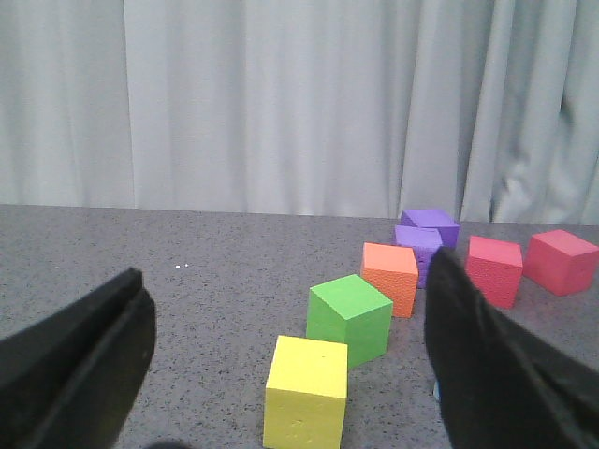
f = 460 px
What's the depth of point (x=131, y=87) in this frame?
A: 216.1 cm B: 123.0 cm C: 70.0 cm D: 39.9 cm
C
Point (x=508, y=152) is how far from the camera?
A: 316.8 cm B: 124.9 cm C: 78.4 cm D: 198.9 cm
C
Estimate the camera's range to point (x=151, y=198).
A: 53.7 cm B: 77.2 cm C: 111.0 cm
B
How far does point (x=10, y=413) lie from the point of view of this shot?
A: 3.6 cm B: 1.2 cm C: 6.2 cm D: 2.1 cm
C
